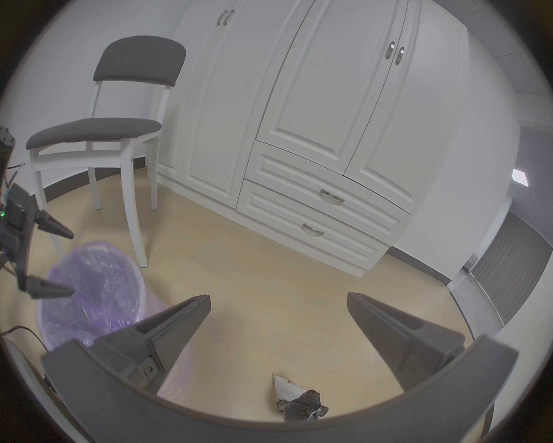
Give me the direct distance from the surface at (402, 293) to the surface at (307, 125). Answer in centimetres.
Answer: 117.3
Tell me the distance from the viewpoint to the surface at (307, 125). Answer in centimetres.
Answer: 52.1
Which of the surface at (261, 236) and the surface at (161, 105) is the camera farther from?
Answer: surface at (261, 236)
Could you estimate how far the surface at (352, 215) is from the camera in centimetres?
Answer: 61.9
